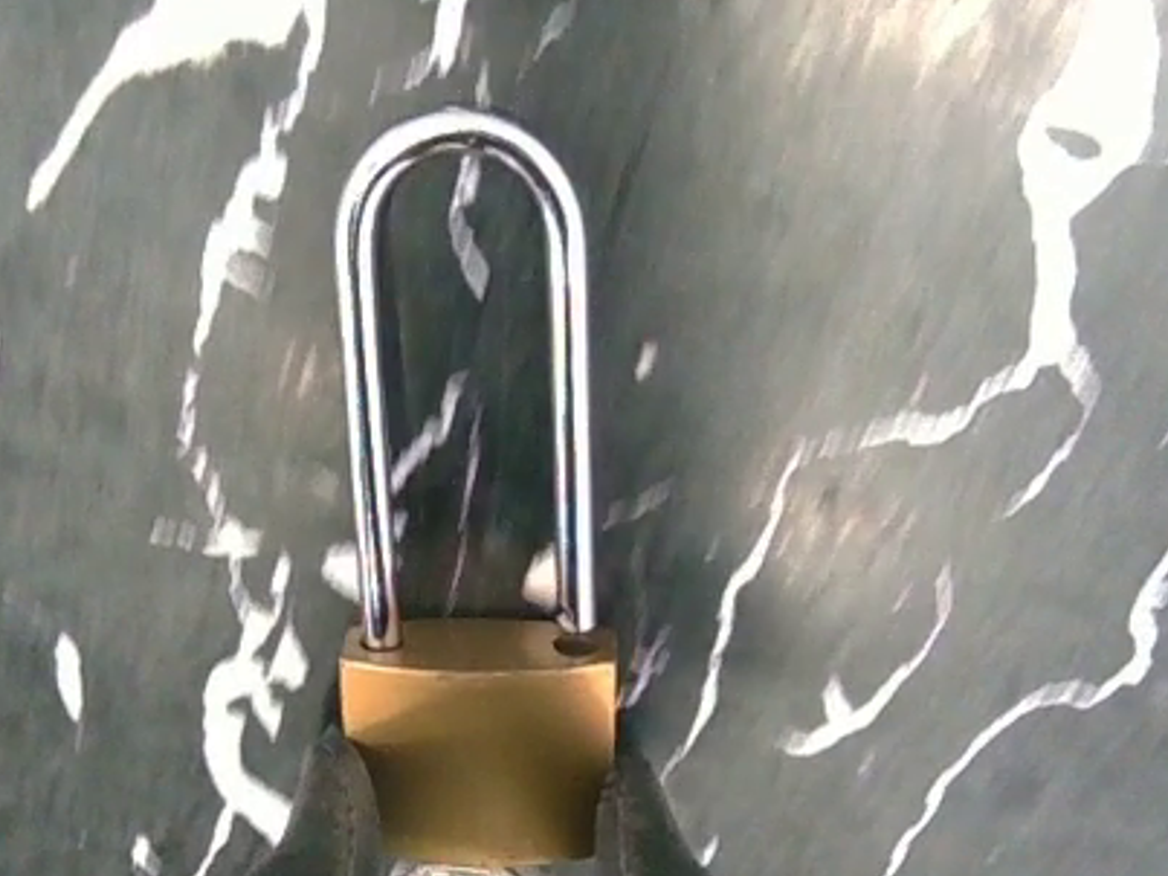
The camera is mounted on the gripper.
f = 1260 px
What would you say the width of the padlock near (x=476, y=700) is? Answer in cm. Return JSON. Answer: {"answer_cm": 2.5}
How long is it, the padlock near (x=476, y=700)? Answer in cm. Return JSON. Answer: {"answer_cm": 7.8}
